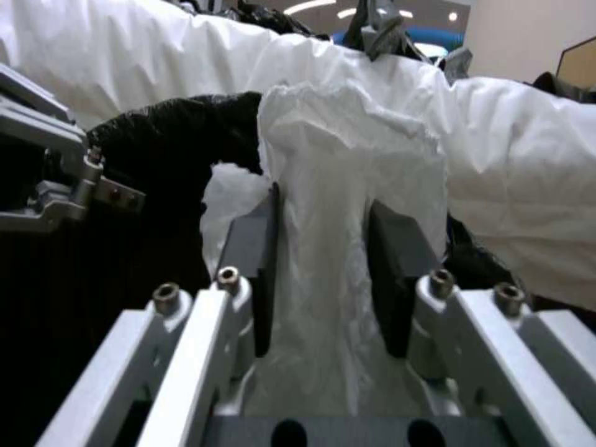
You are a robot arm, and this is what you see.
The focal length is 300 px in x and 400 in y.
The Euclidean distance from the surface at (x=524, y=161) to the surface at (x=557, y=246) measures 0.104 meters.
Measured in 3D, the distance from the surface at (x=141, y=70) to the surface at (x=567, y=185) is 0.624 meters.
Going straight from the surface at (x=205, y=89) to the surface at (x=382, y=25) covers 0.274 meters.
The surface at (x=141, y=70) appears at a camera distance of 0.469 meters.
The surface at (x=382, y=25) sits 0.423 meters from the camera.
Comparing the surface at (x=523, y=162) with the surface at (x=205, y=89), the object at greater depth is the surface at (x=205, y=89).
